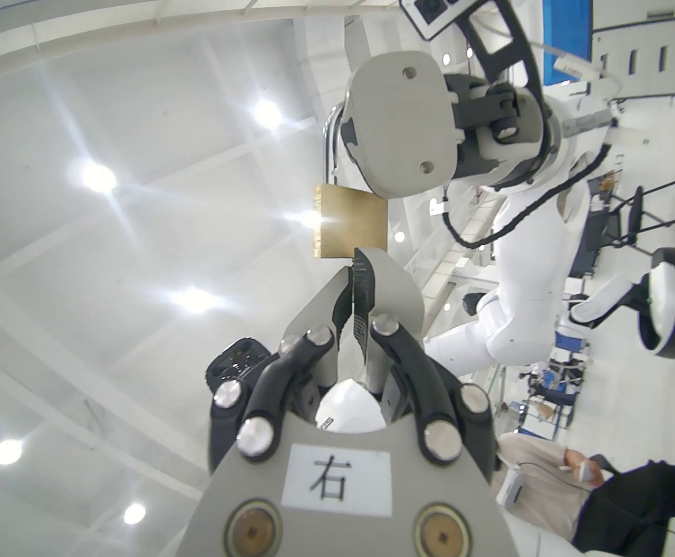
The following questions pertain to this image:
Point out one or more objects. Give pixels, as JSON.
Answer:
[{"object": "lock", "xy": [350, 224]}, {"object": "shackle", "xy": [328, 142]}]

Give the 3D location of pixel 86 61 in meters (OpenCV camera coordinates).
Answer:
(-2.176, -1.735, 1.879)

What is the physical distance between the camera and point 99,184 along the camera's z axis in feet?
6.897

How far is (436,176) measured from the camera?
10.9 centimetres

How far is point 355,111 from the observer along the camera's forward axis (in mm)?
108

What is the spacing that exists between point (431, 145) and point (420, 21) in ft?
0.394

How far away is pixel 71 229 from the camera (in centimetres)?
198.7

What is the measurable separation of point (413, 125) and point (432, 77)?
0.079ft

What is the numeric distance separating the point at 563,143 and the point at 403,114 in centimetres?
16.1

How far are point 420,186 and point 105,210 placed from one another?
9.887ft

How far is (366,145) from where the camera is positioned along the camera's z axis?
0.108 m

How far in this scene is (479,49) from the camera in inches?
6.45

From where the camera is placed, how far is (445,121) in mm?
107

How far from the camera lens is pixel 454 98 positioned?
11.3 cm

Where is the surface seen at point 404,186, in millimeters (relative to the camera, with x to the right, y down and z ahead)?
(29, -33, 109)
